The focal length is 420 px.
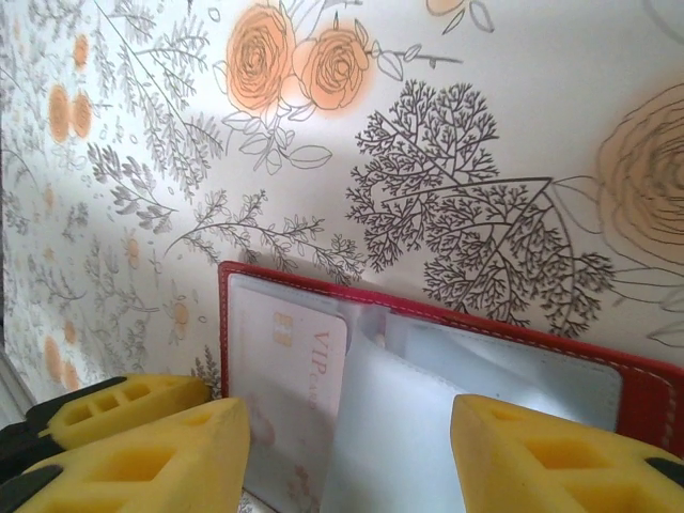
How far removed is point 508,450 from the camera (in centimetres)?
6.6

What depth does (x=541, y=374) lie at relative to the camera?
10.2 centimetres

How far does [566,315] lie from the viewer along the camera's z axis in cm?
10.3

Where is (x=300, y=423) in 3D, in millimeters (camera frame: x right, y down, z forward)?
(-16, 61, 152)

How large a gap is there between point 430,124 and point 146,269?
0.183 metres

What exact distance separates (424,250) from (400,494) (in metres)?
0.074

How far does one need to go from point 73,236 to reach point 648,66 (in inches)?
13.29

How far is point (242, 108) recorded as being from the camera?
17.2cm

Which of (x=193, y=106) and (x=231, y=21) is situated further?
(x=193, y=106)

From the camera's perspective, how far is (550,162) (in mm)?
102

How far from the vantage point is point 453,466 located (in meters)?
0.115

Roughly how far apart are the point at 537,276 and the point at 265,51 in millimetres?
128

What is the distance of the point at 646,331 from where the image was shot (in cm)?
9.3

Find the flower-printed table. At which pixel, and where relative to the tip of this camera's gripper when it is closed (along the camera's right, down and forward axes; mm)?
(481, 118), offset (36, -73, 19)

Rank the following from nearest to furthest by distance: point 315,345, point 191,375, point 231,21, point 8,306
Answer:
point 315,345
point 231,21
point 191,375
point 8,306

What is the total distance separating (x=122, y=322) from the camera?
0.858ft

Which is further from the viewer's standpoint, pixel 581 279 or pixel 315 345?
pixel 315 345

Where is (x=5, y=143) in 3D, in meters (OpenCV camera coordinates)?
(-0.313, -0.104, 0.380)
